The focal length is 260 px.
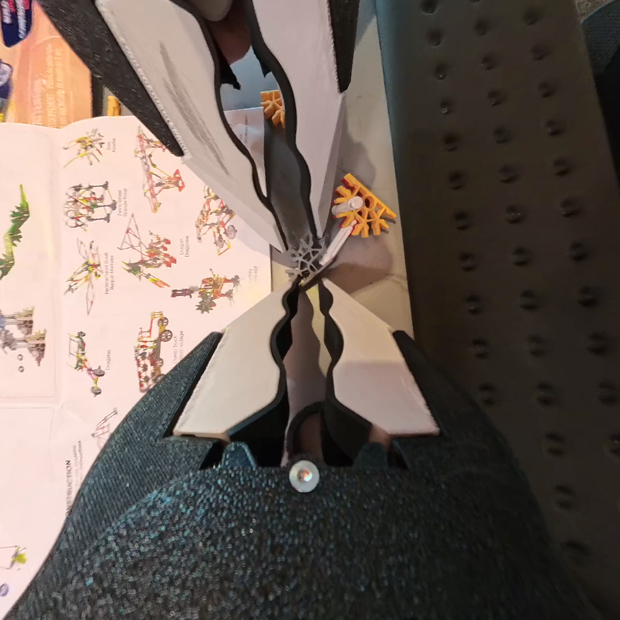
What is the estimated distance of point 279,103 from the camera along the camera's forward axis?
174mm

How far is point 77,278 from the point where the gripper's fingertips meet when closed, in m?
0.155

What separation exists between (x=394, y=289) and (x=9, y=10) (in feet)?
1.196

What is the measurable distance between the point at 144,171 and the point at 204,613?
21.6cm

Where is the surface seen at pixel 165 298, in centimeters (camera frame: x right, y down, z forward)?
(-9.2, -0.7, 16.6)

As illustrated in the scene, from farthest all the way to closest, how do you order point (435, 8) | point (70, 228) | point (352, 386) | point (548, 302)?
point (70, 228) > point (435, 8) > point (548, 302) > point (352, 386)

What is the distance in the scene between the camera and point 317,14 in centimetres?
8.6

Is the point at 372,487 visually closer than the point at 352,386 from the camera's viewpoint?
Yes

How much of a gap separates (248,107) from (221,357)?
0.183 metres

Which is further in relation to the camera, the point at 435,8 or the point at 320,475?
the point at 435,8

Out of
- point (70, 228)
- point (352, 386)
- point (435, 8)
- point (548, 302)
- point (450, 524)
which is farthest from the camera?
point (70, 228)

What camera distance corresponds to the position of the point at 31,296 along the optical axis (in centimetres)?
17.4

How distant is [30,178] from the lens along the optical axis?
0.177 m

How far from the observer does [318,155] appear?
112 millimetres

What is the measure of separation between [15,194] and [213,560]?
10.12 inches

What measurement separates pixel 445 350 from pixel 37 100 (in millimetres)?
319

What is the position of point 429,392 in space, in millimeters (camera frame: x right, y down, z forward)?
(33, 23, 73)

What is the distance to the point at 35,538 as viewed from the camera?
163mm

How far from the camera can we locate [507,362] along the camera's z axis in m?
0.123

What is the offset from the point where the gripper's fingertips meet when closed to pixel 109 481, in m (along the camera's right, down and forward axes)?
(-0.042, 0.051, -0.098)

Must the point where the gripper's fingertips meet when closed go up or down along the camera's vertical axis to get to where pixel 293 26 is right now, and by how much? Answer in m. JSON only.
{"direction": "up", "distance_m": 0.078}

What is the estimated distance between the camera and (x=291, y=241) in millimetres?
166

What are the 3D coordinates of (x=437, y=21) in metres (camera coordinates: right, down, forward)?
(0.072, -0.163, 0.147)

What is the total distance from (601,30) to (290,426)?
43.9 cm

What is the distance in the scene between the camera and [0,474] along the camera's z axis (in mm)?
171

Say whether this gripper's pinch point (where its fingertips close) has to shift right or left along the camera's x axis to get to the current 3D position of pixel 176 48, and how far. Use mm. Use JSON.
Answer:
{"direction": "left", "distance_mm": 43}

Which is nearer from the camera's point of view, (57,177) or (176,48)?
(176,48)
